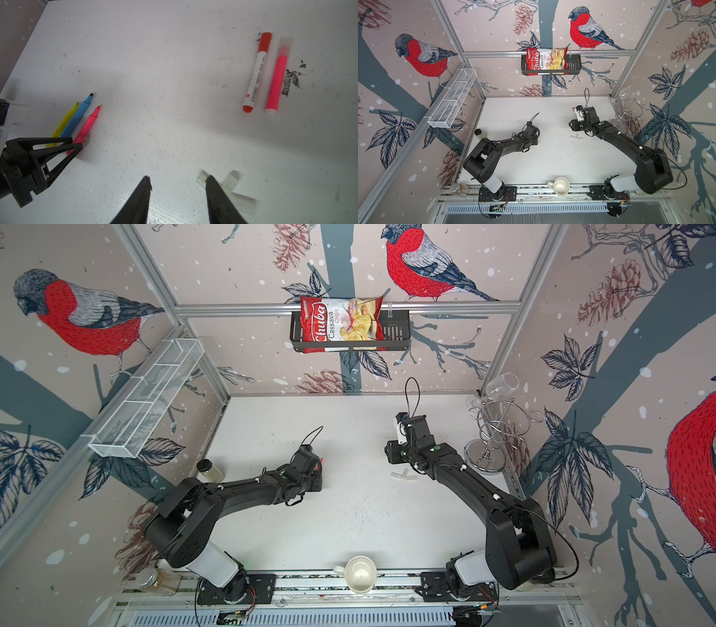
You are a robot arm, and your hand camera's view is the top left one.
Prompt: Relative to the hand, does the pen caps located at column 231, row 182 fall on the left or right?
Response: right

Prompt: How far away along the pointing direction is the pen caps located at column 231, row 182 from the gripper fingertips, in m?
Response: 0.067m

Prompt: What up/down adjustment of the end effector, in its own frame, centers it on the pen caps located at column 231, row 182, in m?
Response: 0.098m down

